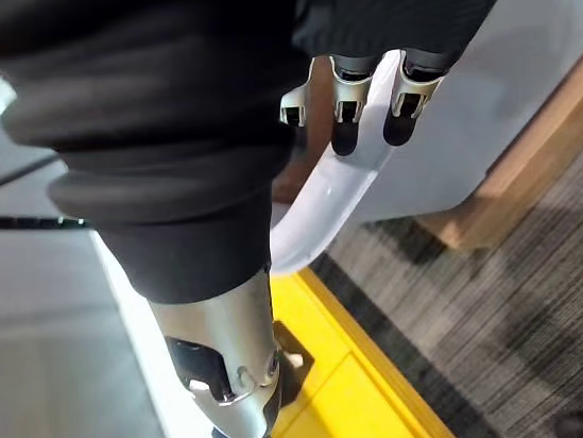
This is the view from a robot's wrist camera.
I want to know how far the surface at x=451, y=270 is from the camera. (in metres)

Approximately 0.580 m

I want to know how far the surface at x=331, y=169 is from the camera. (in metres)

Approximately 0.148 m

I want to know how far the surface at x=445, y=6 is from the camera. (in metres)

Approximately 0.056 m

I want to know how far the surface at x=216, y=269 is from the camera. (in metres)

Approximately 0.069 m

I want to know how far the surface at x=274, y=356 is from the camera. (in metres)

Approximately 0.102 m

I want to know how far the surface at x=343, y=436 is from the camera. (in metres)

Approximately 0.458 m

